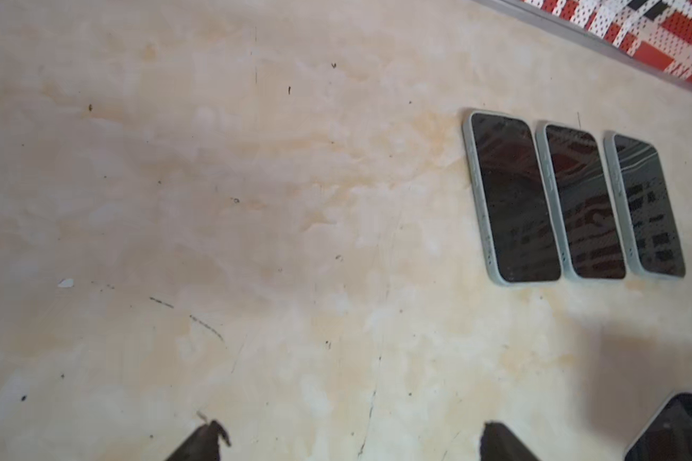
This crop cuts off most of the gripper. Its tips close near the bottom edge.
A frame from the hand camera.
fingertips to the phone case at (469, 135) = 0.283 m
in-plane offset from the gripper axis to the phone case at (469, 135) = right 0.108 m and up 0.023 m
